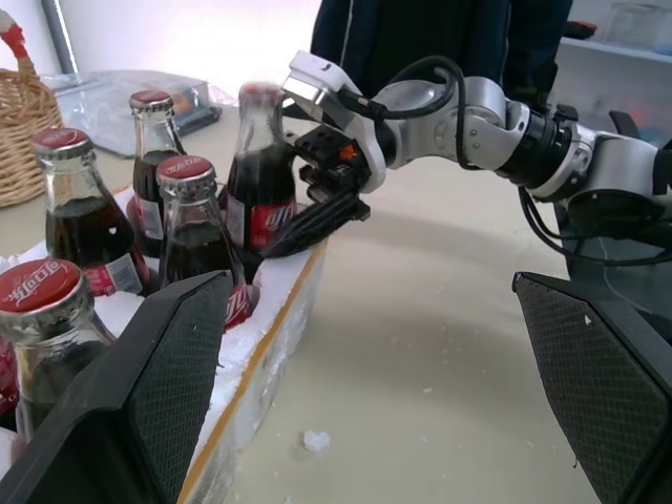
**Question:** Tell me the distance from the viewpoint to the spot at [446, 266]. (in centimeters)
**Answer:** 44.9 centimeters

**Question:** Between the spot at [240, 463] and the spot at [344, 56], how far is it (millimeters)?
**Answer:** 814 millimeters

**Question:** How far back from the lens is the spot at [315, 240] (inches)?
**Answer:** 11.5 inches

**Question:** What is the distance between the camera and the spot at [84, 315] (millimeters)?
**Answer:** 143 millimeters

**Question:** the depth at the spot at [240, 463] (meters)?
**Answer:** 0.265 meters

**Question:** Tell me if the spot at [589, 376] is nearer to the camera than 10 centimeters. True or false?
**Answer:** true

